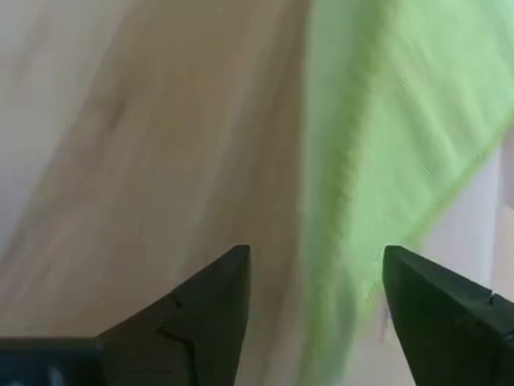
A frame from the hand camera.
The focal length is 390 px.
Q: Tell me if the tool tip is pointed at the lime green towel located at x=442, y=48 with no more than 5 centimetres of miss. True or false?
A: False.
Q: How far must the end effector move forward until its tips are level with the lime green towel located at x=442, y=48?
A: 4.2 inches.
